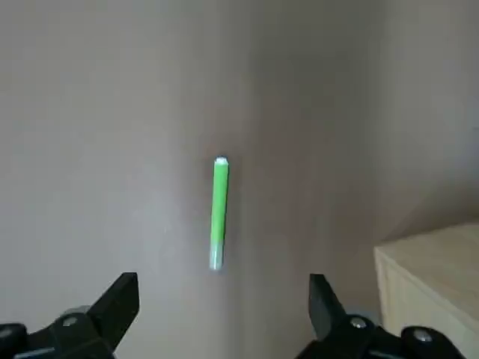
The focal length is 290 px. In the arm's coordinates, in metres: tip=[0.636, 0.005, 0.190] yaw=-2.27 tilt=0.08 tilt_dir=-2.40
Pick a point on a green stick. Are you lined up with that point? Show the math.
Green stick: pixel (218, 212)
Where the gripper would land: (224, 205)
Offset right in the image ≈ -0.006 m
Offset up in the image ≈ -0.008 m
Image right, in the arm's axes = (cos(yaw), sin(yaw)) = (cos(-2.27), sin(-2.27)) = (-0.644, -0.765)
Image up, in the arm's axes = (-sin(yaw), cos(yaw)) = (0.765, -0.644)
Move = offset right × image right + offset up × image up = -0.006 × (-0.644, -0.765) + (-0.008) × (0.765, -0.644) = (-0.002, 0.010) m
Goal = tip + move = (0.636, 0.005) + (-0.002, 0.010) = (0.634, 0.015) m
Distance to move = √((-0.002)² + 0.010²) = 0.010 m
Lined up (within 0.02 m)? 0.010 < 0.02, so yes
